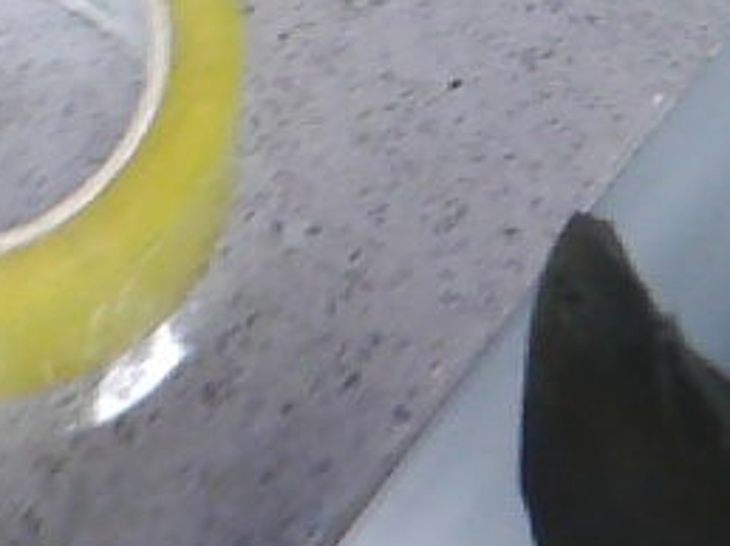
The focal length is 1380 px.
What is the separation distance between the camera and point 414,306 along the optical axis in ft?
0.962

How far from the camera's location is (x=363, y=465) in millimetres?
284

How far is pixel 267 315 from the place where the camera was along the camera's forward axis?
290 mm

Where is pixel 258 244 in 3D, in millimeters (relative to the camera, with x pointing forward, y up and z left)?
(294, 6, 22)

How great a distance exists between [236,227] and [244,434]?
0.043 m

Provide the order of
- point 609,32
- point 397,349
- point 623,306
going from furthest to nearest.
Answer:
1. point 609,32
2. point 397,349
3. point 623,306

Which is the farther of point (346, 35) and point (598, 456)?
point (346, 35)

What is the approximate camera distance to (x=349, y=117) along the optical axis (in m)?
0.304

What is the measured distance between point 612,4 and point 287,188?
8.6 centimetres

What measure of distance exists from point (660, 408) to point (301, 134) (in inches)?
8.30

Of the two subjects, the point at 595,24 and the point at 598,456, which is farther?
the point at 595,24

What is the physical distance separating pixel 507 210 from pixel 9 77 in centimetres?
11.3

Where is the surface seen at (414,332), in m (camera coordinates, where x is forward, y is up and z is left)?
(0.292, -0.012, -0.010)

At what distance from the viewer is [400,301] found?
0.961ft

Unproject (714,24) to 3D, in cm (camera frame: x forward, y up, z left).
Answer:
(31.8, 5.6, -7.8)

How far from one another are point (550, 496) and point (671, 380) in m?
0.021

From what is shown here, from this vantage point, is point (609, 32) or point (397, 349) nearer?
point (397, 349)

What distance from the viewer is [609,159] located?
306mm

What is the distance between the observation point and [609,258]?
11.1 cm

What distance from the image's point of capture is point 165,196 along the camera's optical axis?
24.6cm

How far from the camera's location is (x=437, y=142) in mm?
304

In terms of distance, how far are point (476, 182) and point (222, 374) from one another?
2.69 inches

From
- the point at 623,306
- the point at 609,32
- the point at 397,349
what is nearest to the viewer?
the point at 623,306
